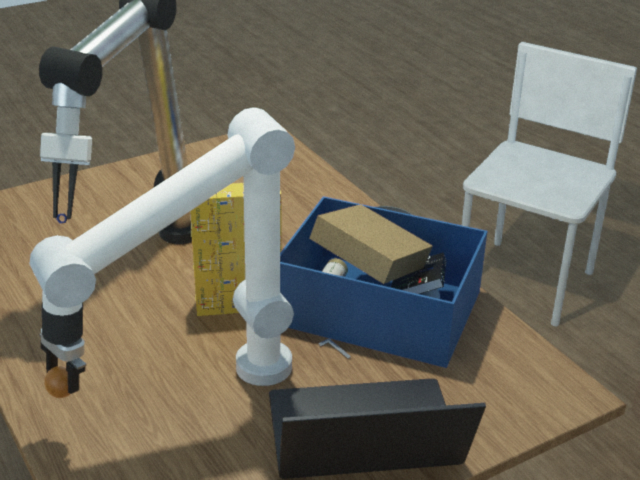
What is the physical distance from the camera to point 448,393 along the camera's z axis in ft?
6.822

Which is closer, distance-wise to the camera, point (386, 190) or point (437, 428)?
point (437, 428)

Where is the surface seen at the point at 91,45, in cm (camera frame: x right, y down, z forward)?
(-46.0, -39.2, 203.0)

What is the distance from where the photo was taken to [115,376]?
210.6cm

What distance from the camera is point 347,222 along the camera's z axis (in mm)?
2211

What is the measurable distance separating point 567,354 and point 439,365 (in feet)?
4.786

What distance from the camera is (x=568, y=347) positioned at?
3507mm

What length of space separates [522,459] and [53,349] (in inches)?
35.93

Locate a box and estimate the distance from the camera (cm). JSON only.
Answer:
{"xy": [371, 243], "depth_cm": 214.9}

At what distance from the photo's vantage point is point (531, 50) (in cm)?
358.6

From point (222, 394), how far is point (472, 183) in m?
1.719

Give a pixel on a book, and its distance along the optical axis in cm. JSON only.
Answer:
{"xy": [424, 276], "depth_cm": 222.1}

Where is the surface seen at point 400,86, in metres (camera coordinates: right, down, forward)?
(0.424, -0.808, 5.309)

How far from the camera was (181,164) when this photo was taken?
242.4 cm

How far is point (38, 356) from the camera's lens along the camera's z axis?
215.6 centimetres

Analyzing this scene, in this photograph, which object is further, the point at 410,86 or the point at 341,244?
the point at 410,86

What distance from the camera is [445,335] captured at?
2103 millimetres

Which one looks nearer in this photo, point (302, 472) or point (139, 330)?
point (302, 472)

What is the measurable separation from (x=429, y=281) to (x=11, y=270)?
1.008m
